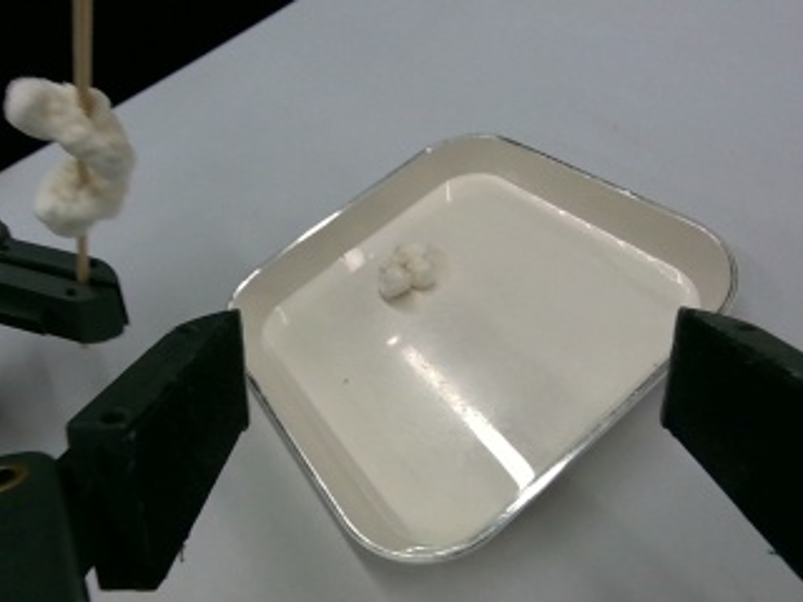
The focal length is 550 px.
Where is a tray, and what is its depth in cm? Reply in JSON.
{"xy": [703, 252], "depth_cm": 18.0}
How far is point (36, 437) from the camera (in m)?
0.24
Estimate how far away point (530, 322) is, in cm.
19.7
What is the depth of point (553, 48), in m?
0.32
